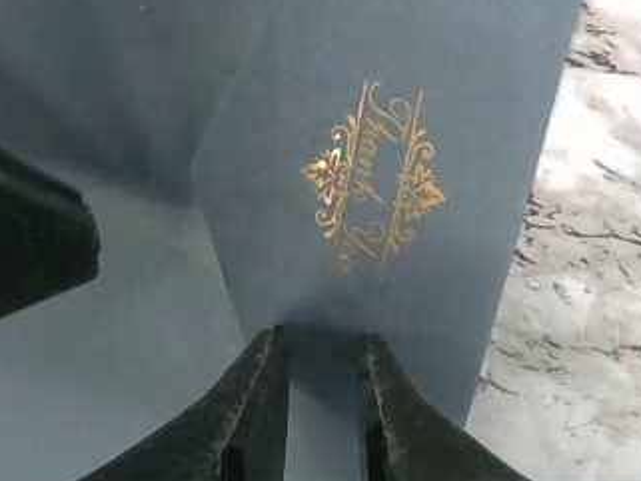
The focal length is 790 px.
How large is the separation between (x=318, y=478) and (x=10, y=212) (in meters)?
0.09

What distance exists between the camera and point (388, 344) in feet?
0.49

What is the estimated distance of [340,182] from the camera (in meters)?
0.14

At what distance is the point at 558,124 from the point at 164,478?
8.8 centimetres

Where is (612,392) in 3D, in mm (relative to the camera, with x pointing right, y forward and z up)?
(55, 144, -28)

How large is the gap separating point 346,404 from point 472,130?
0.195 ft

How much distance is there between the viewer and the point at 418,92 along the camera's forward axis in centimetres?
13.6

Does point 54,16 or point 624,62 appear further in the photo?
point 54,16

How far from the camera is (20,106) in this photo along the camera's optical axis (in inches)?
6.08

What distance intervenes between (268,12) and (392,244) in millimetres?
47

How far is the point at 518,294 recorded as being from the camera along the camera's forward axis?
142 millimetres

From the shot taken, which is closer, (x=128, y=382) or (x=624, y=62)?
(x=624, y=62)

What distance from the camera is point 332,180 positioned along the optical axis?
14.3 cm

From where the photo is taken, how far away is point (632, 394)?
0.14 metres

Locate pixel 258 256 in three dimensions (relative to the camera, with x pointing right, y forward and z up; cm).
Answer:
(-1.2, 15.1, -0.3)

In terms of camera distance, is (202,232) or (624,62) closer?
(624,62)

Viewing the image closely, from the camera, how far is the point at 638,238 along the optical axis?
0.442 ft

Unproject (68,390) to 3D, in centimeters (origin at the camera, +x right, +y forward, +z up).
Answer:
(-5.4, 17.1, -3.2)

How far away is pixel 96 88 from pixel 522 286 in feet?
0.29

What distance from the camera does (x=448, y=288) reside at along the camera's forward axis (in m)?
0.14

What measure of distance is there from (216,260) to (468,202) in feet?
0.16
